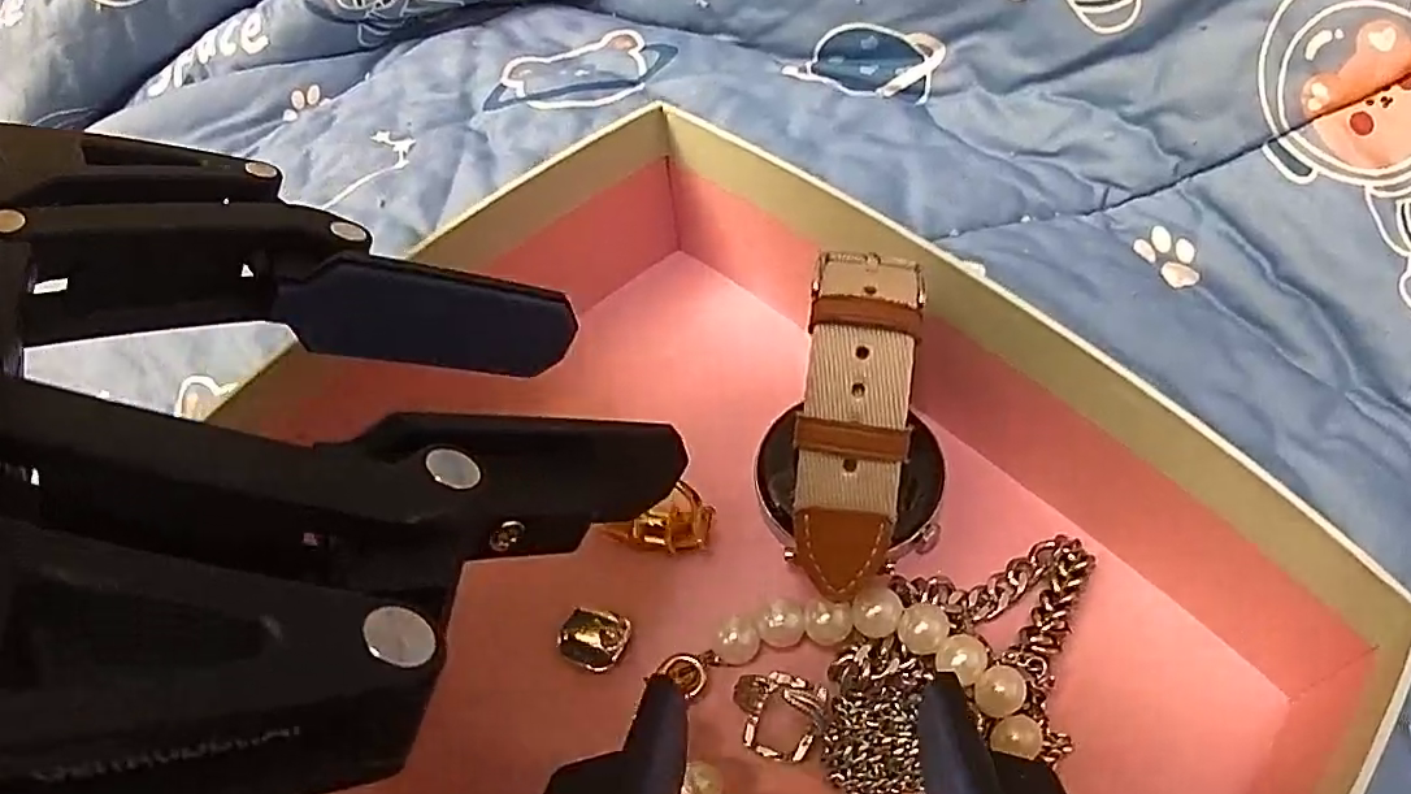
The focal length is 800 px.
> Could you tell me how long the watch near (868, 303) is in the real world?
0.058 metres
